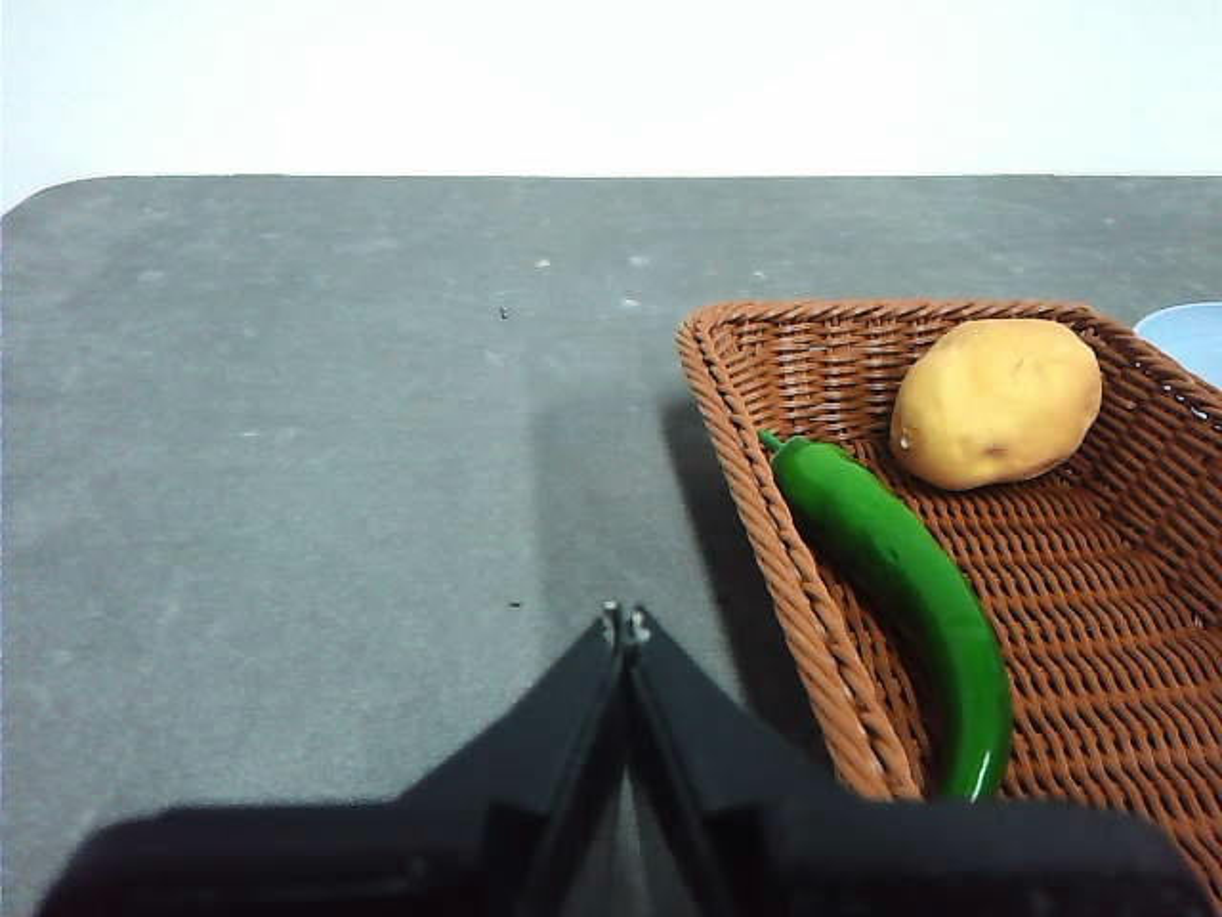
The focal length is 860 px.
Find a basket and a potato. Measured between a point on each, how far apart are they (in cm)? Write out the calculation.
Basket: at (1093, 558), depth ≈ 31.7 cm
Potato: at (999, 402), depth ≈ 31.5 cm
Difference across the image ≈ 6.7 cm
Depth difference = 31.7 − 31.5 = 0.2 cm
Distance = √(difference across the image² + depth difference²) = √(6.7² + 0.2²) = 6.7 cm
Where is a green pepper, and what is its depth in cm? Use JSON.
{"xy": [867, 533], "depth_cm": 28.2}
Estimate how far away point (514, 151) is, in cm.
69.4
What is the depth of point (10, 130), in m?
0.623
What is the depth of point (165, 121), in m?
0.639
